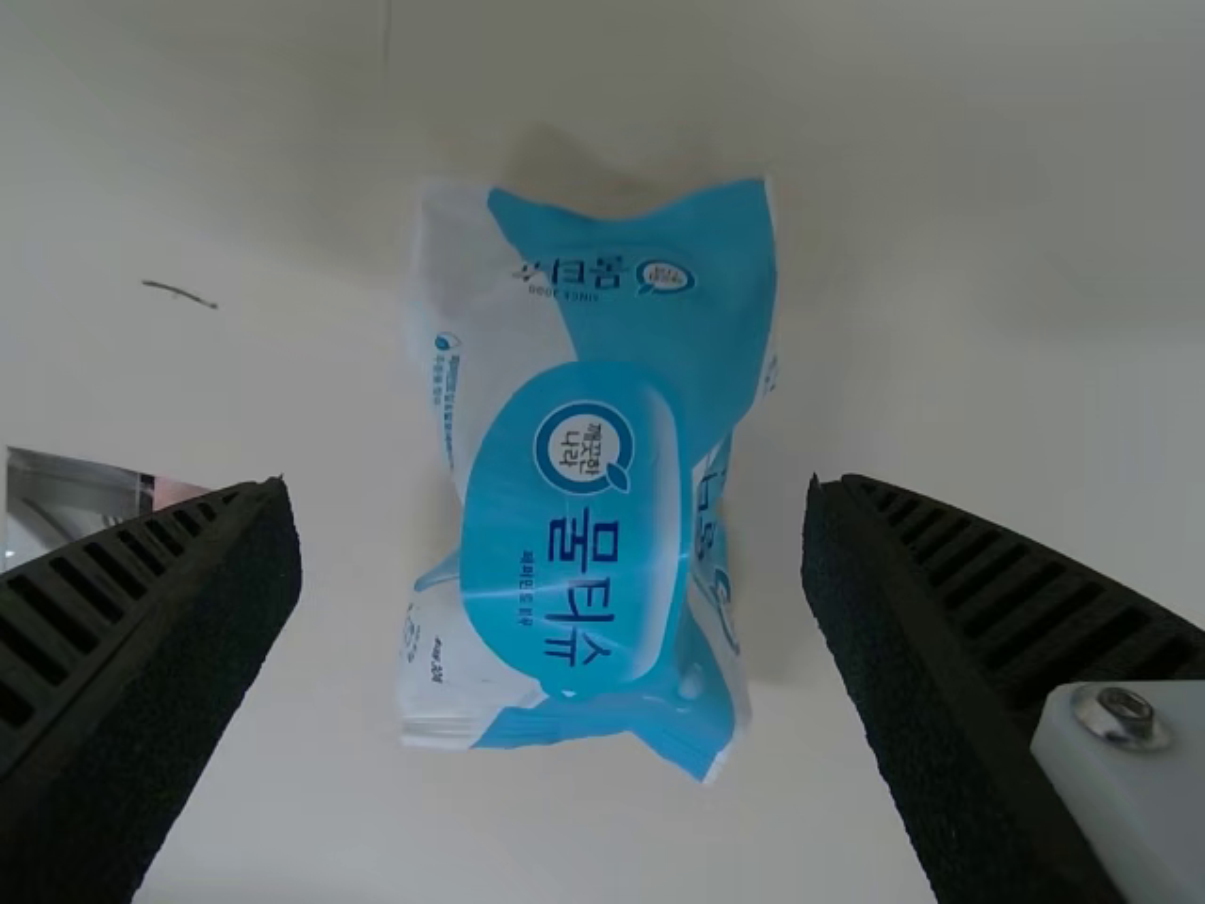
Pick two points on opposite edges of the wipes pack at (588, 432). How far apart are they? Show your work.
Actual size ~ 12.8 cm
Opposite edges: (583, 736), (593, 219)
Size in the image = sqrt((593 - 583)**2 + (736 - 219)**2) = 517 px
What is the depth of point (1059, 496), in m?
0.202
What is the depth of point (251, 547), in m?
0.100
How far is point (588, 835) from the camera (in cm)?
23.2
